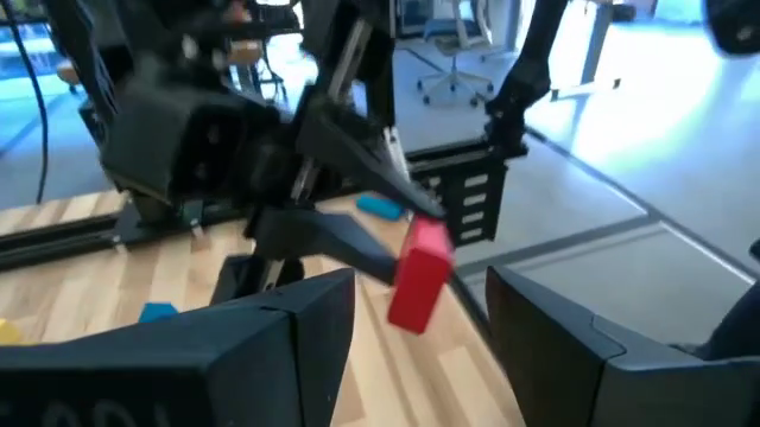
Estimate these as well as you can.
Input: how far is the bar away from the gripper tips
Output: Approximately 1.6 cm
